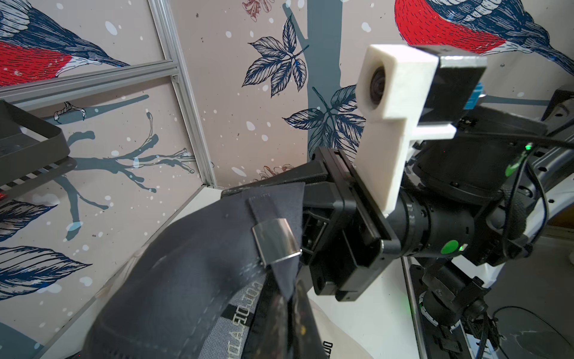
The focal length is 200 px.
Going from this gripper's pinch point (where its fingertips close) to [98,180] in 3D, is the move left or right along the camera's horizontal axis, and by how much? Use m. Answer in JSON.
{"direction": "left", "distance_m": 0.478}

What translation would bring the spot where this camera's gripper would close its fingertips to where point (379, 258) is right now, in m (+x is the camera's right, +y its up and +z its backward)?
(0.052, 0.007, -0.017)

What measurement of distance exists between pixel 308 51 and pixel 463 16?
13.01 inches

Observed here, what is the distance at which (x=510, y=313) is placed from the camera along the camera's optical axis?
419 millimetres

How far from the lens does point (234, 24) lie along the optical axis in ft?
1.788

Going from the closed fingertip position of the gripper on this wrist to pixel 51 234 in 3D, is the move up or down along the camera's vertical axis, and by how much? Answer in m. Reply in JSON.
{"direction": "down", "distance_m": 0.069}

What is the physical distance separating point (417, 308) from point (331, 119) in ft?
1.591

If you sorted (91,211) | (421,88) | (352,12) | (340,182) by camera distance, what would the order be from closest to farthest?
(421,88), (340,182), (352,12), (91,211)

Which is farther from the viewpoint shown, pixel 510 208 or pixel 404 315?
pixel 404 315

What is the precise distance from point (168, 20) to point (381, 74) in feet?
2.336

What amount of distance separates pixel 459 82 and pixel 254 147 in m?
0.673

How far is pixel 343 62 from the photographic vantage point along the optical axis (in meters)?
0.524

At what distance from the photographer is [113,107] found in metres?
0.525

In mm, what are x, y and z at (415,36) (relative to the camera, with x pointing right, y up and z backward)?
(296, 295, -458)

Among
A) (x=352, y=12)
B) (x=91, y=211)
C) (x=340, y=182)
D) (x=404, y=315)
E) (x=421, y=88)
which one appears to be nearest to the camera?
(x=421, y=88)

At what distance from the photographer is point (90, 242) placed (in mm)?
507

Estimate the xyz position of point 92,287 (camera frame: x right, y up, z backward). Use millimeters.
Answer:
(-489, -267, -511)

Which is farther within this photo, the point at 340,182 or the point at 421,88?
the point at 340,182

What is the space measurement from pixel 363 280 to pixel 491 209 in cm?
14.4

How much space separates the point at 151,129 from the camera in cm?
63.7

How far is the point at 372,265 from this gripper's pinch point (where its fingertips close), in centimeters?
5.4

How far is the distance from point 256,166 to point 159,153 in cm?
33.2

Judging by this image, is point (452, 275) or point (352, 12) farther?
point (352, 12)

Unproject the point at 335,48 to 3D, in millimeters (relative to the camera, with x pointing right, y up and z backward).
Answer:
(127, 301, -512)

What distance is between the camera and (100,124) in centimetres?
50.4

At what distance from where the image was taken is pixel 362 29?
0.478 metres

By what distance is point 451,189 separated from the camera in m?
0.156
